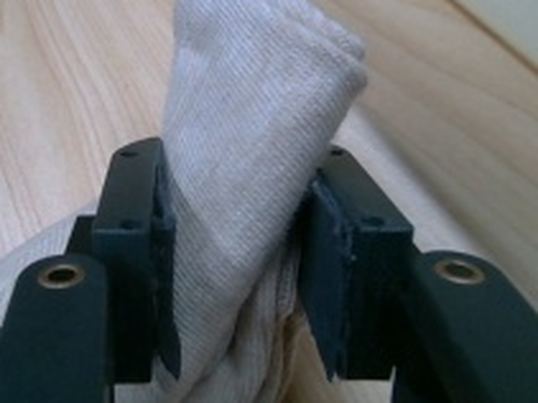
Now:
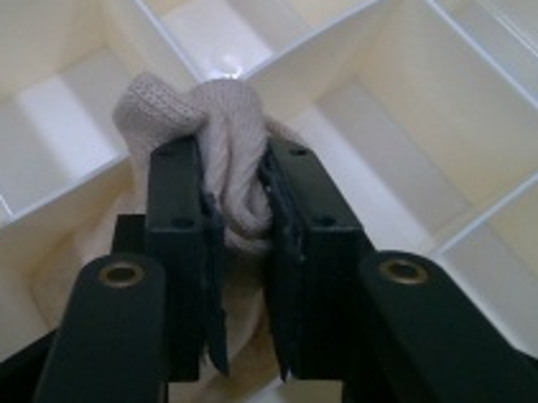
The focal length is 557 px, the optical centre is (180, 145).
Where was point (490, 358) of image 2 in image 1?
on the gripper
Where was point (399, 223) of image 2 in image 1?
out of view
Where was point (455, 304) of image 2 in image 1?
on the gripper
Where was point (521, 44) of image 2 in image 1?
out of view
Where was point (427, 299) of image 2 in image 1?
on the gripper
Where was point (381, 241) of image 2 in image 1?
out of view
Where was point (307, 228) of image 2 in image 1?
on the gripper
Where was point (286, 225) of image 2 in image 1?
on the gripper
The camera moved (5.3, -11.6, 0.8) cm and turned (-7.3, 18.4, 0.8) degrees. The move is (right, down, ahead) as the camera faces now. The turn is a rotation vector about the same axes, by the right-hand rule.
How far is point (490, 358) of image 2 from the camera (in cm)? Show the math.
Same point in image 1: it moves with the camera, so can't triangulate
Depth ~ 5.3 cm
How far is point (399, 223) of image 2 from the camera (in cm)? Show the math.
Same point in image 1: out of view, so can't triangulate
Depth ~ 16.7 cm
